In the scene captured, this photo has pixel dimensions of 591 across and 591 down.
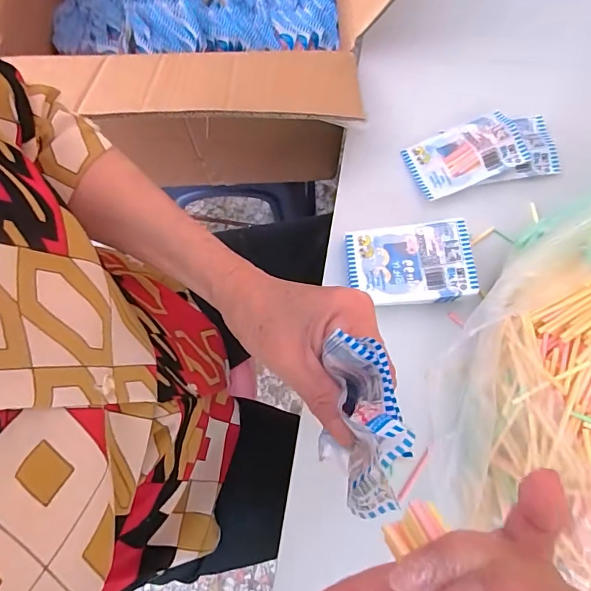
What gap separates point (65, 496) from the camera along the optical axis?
22.0 centimetres

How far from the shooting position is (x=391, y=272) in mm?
388

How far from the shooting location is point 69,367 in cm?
23.1

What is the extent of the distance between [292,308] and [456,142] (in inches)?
11.51

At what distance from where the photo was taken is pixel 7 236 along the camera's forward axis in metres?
0.217

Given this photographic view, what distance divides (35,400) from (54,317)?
44mm

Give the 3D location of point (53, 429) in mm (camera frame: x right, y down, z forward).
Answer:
(-121, 67, 221)

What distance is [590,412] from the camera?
31.5 cm

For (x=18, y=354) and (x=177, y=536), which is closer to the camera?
(x=18, y=354)

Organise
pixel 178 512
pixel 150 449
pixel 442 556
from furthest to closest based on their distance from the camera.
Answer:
pixel 178 512 → pixel 150 449 → pixel 442 556

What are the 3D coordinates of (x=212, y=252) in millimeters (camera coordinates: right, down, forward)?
(-54, -28, 287)

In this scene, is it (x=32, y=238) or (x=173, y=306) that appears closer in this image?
(x=32, y=238)

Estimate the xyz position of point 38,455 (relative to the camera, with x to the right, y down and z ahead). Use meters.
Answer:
(-0.124, 0.077, 0.213)

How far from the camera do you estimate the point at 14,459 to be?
0.204m

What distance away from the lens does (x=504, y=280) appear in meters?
0.322

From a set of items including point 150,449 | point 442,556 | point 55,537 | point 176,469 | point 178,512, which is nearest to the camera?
point 442,556

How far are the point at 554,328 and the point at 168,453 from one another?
320 mm

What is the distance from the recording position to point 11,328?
0.698 ft

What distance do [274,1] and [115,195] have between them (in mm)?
482

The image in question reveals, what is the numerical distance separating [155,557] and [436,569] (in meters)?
0.354

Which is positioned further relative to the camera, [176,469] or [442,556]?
[176,469]

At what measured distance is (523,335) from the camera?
13.87 inches

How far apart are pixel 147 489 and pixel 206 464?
0.117 meters
